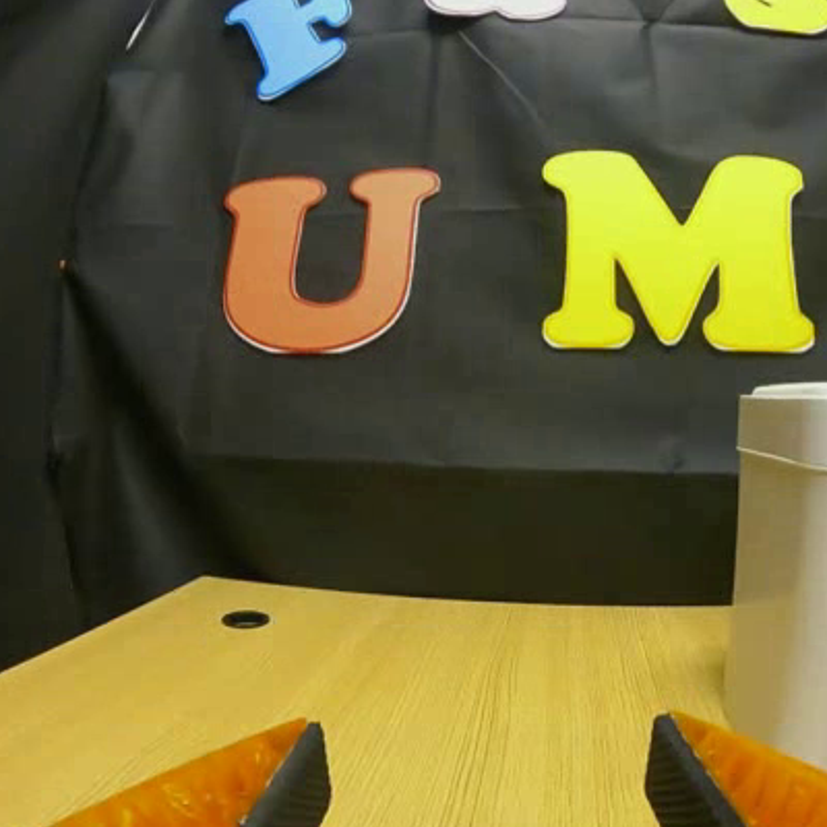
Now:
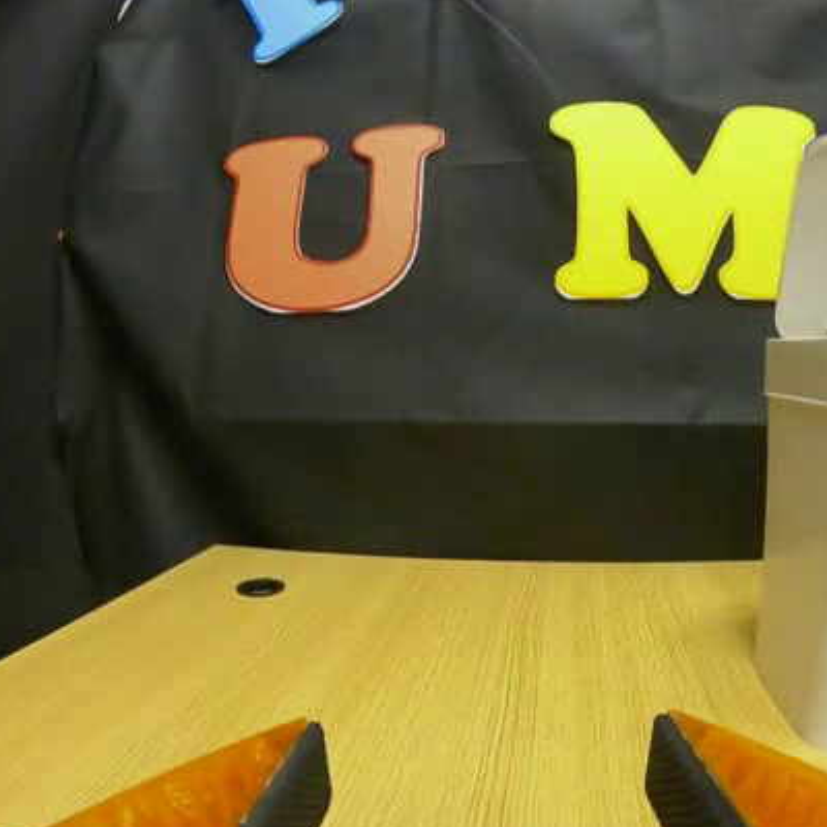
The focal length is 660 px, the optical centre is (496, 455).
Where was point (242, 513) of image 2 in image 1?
[230, 548]
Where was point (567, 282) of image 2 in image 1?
[554, 330]
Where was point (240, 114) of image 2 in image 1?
[242, 151]
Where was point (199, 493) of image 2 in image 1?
[188, 526]
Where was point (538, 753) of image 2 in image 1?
[506, 786]
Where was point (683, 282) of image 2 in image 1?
[668, 332]
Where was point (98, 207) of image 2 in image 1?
[101, 239]
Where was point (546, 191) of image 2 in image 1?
[537, 239]
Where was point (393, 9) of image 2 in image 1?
[395, 49]
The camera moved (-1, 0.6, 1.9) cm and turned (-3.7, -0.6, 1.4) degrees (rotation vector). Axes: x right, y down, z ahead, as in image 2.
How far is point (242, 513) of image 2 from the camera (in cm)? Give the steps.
Same point in image 1: (230, 548)
Lens distortion: too large to triangulate
Depth: about 82.5 cm
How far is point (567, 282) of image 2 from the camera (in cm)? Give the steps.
Same point in image 1: (554, 330)
Lens distortion: too large to triangulate
Depth: about 78.1 cm
